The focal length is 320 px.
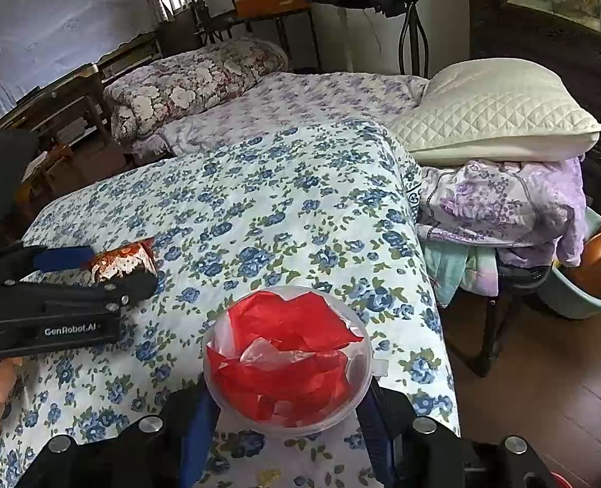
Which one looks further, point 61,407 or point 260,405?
point 61,407

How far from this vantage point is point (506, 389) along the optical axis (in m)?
0.536

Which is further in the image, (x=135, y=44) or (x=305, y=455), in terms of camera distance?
(x=135, y=44)

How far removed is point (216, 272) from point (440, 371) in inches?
5.85

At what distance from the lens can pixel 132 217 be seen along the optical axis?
0.288 metres

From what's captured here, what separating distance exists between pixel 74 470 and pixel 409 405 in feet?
0.309

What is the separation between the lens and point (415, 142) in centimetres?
45.6

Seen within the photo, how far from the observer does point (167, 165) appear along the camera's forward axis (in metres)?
0.359

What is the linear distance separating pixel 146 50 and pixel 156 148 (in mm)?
2601

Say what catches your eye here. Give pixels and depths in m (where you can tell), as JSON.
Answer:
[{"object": "packet", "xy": [126, 260], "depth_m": 0.203}, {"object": "rolled floral duvet", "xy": [194, 80], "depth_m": 1.154}, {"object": "clear plastic cup", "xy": [288, 356]}, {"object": "white quilted pillow", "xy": [497, 111], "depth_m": 0.366}]

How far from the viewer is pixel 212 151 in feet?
1.176

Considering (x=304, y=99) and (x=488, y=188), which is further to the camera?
(x=304, y=99)

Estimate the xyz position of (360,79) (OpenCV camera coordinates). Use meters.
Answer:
(0.222, -0.612, 1.064)

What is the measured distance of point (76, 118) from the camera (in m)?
2.524

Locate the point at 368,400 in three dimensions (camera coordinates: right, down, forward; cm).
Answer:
(2.1, 4.8, 8.9)

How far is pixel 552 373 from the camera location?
1.731 feet

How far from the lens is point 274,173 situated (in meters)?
0.291

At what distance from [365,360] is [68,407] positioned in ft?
0.606
